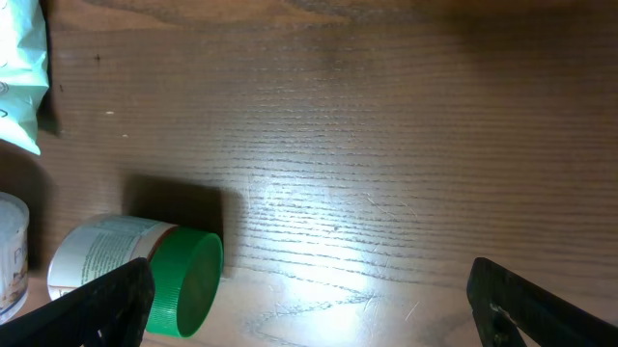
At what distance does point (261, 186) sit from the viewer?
0.212 m

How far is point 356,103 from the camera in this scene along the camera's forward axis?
185mm

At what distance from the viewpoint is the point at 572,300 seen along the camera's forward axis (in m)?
0.201

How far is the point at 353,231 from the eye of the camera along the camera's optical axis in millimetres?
212

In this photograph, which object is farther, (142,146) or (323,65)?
(142,146)

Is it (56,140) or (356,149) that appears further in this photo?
(56,140)

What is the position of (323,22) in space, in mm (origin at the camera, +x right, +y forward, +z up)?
(10, 175, 84)

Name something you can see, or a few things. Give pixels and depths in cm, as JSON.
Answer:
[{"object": "green-capped bottle", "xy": [173, 275], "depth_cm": 17.7}]

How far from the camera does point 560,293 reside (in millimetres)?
201

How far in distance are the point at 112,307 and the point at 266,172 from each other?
134mm

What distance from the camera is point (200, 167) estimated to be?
215 mm

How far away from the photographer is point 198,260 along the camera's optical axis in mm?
193

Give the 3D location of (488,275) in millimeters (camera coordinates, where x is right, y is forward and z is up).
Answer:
(48, 82, -27)

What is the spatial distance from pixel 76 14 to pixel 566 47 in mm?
283

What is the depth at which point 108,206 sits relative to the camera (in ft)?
0.785

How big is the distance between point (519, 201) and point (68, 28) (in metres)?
0.303

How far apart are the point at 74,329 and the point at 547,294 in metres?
0.105
